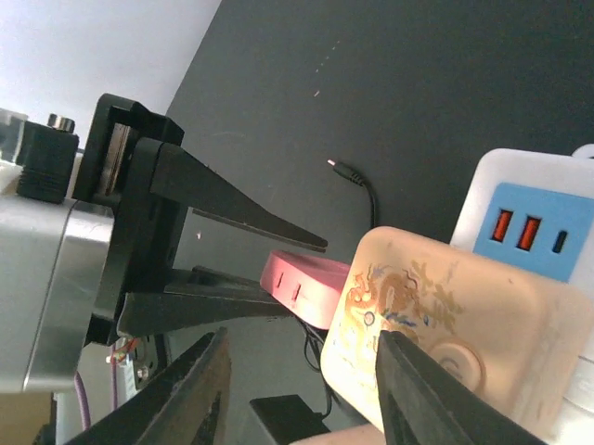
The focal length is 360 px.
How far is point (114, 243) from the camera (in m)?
0.13
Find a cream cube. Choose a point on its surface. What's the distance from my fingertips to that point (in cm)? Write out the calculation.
Where the fingertips would meet: pixel (303, 349), depth: about 9.6 cm
Cream cube: pixel (445, 334), depth: about 9.3 cm
Forward = object depth - fingertip depth = 9.3 - 9.6 = -0.3 cm
Right of the fingertips: about 3.7 cm
Down from the fingertips: about -0.5 cm
Total distance = sqrt(forward^2 + right^2 + down^2) = sqrt((-0.3)^2 + 3.7^2 + (-0.5)^2) = 3.7 cm
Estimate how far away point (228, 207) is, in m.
0.14
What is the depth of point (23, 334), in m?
0.08
